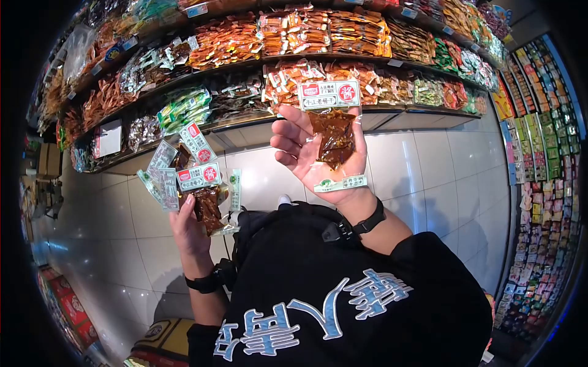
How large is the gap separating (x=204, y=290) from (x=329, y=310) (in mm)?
235

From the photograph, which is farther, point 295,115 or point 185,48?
point 185,48

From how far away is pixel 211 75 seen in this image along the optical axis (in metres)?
0.753

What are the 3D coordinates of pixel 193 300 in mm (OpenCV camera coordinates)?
(-220, 233, 266)

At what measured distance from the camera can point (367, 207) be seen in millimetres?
283

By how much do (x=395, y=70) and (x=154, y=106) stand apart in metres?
1.395

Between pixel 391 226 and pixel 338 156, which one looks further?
pixel 391 226

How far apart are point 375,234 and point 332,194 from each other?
0.120 m

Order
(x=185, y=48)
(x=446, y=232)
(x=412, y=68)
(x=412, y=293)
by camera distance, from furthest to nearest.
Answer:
(x=446, y=232)
(x=412, y=68)
(x=185, y=48)
(x=412, y=293)

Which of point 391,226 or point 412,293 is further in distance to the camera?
point 391,226

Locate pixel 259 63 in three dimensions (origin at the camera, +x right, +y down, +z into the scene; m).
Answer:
(-0.224, -0.567, 0.748)

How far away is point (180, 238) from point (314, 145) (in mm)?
248

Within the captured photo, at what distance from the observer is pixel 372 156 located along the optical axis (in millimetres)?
1648

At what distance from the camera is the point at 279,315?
0.196 meters

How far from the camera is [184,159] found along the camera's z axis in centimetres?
24.7

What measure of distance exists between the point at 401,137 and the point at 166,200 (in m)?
1.885

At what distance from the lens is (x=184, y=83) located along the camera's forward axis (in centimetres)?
68.2

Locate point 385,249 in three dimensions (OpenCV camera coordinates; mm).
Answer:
(148, 123, 312)

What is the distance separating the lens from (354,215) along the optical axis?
0.290 m

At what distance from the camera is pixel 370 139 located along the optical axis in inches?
63.25

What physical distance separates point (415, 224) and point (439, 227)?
0.413m

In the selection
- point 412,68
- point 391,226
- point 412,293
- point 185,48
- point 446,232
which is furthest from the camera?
point 446,232

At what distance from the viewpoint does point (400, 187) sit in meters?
1.629
